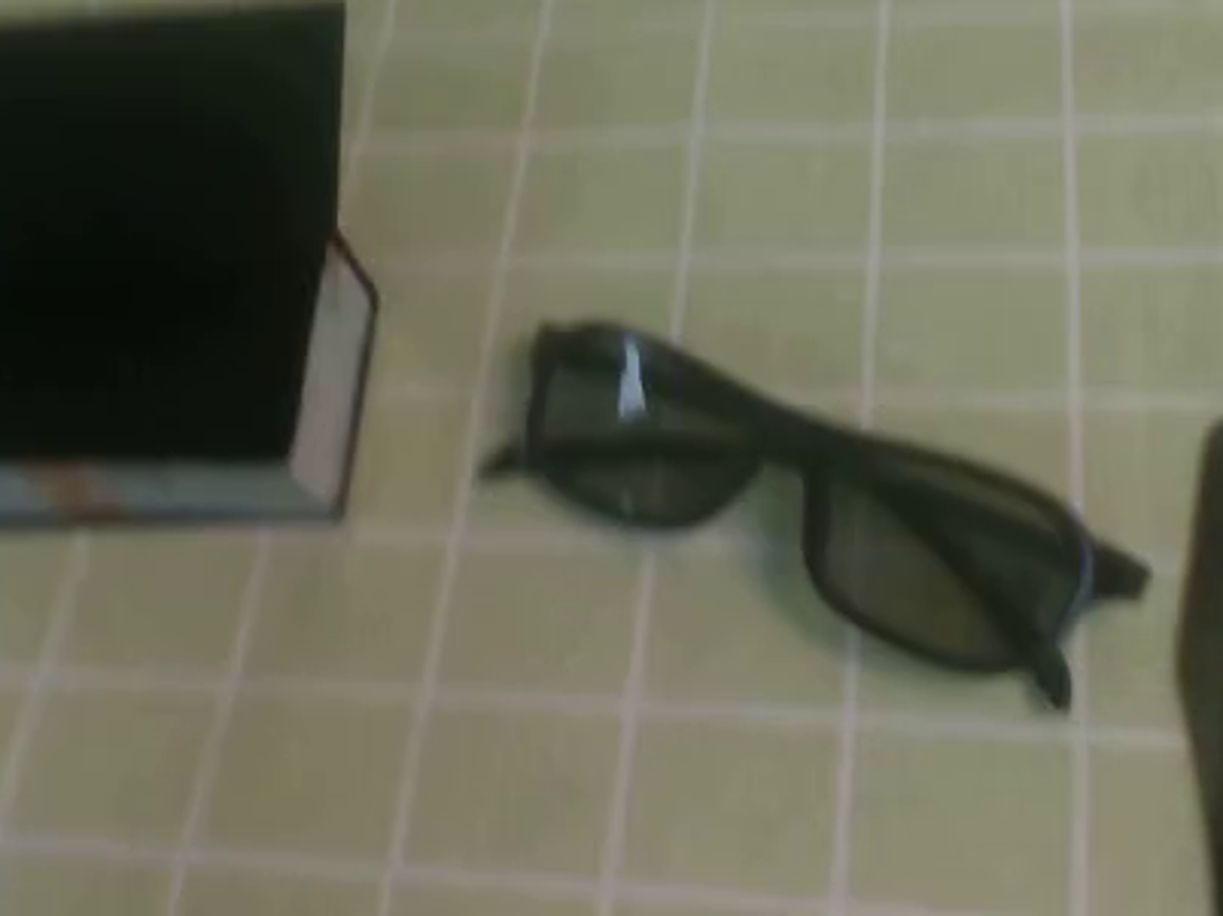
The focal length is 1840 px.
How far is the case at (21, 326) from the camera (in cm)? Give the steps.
Physical size ≈ 12.9 cm
Edges: (15, 22), (25, 524)
Apparent size = √((25 - 15)² + (524 - 22)²) = 502 px
Distance from the camera = focal length · physical size / apparent size = 1840 · 12.9 / 502 = 47.3 cm
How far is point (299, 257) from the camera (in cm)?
44.0
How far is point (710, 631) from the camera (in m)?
0.43
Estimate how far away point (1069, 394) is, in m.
0.44
